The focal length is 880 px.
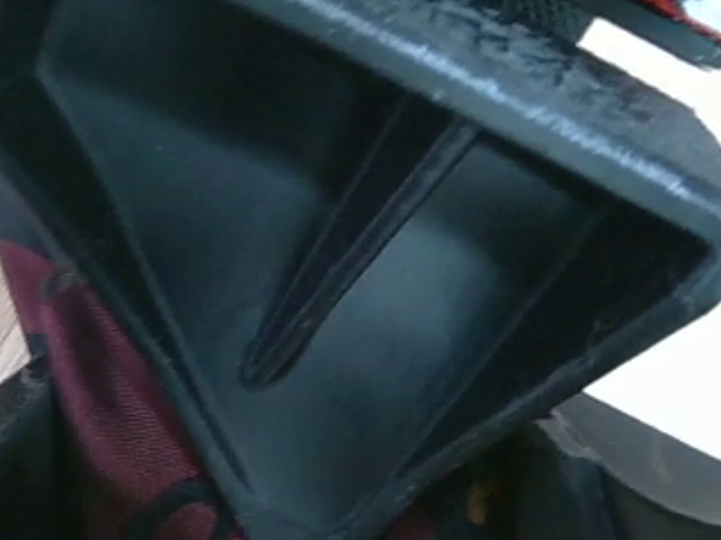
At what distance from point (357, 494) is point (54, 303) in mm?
46

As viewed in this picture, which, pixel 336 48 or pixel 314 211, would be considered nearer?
pixel 336 48

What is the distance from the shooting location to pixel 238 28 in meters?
0.07

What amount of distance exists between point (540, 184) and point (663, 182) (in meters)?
0.02

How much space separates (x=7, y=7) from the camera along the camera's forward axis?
65 mm

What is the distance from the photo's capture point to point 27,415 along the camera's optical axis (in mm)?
102

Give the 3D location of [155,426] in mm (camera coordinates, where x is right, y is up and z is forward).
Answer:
(-26, -20, 112)

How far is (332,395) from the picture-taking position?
0.10 m

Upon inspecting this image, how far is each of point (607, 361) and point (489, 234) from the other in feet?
0.05

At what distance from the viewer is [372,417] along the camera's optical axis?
0.325 feet

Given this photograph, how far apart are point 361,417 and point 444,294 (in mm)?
20

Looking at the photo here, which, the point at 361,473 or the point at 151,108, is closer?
the point at 151,108

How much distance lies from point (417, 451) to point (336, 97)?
44mm

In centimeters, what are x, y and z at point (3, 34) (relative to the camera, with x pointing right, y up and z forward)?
(-2.8, 1.9, 6.7)

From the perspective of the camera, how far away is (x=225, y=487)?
107mm

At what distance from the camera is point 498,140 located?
3.04 inches

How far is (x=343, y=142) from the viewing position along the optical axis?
0.261 feet

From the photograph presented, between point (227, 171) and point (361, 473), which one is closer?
point (227, 171)

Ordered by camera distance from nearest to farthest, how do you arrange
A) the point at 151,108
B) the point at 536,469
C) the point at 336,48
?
the point at 336,48, the point at 151,108, the point at 536,469

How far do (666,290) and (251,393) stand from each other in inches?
1.87

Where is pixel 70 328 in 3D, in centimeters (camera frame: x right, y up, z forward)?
(-3.7, -0.7, 11.1)

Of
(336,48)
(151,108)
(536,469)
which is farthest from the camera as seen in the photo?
(536,469)

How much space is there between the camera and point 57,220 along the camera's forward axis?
0.256 ft
